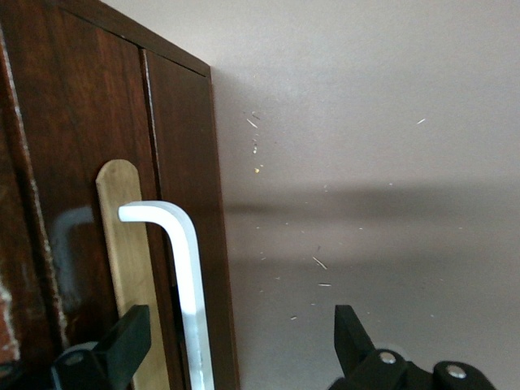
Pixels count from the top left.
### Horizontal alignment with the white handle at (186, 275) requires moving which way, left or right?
Left for the white handle at (186, 275).

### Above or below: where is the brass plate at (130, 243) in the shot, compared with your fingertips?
The brass plate at (130, 243) appears above the fingertips in the shot.

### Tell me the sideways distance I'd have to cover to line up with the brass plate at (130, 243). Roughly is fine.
Just about 5 centimeters to the left.

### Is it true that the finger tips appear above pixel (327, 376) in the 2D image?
Yes.

